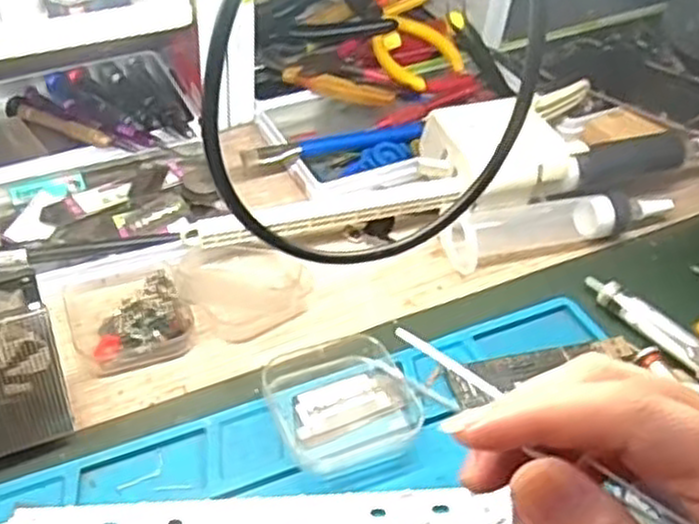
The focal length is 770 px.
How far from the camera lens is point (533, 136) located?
0.460m

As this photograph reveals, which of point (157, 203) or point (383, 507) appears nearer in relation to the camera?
point (383, 507)

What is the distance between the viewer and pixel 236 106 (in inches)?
20.40

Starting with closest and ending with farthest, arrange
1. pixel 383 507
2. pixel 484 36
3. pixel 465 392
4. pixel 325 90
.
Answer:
pixel 383 507 < pixel 465 392 < pixel 325 90 < pixel 484 36

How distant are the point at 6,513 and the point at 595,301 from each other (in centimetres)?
31.5

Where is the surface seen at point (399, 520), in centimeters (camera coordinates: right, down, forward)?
(2.1, 10.9, 32.6)

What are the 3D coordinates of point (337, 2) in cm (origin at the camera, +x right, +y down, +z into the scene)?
(-1.1, -19.3, 59.0)

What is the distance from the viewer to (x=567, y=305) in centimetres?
42.6

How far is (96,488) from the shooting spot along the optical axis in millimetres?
321

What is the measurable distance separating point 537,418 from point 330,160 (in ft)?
1.059

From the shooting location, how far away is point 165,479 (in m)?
0.329

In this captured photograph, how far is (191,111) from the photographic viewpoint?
512mm

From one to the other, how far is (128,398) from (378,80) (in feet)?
0.956

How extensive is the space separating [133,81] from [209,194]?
12.7 centimetres

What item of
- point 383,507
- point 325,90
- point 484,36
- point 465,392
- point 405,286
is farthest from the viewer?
point 484,36

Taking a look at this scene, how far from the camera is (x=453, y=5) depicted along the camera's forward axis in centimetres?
58.9

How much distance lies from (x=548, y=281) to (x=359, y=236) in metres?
0.108

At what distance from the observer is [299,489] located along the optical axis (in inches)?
12.98

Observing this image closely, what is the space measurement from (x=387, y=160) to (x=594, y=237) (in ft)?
0.434

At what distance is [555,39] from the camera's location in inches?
25.46

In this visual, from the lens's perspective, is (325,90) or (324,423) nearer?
(324,423)

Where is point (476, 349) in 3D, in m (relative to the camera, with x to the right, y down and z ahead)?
(0.063, 0.044, 0.398)

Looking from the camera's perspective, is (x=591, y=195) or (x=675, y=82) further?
(x=675, y=82)
